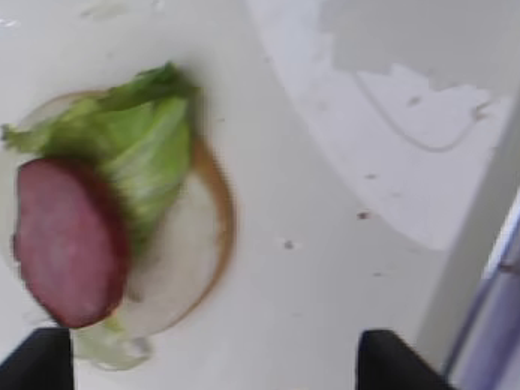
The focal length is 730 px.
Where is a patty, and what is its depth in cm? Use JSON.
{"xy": [71, 240], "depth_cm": 23.9}
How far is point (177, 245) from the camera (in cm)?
25.7
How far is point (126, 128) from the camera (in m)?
0.225
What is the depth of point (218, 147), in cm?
25.3
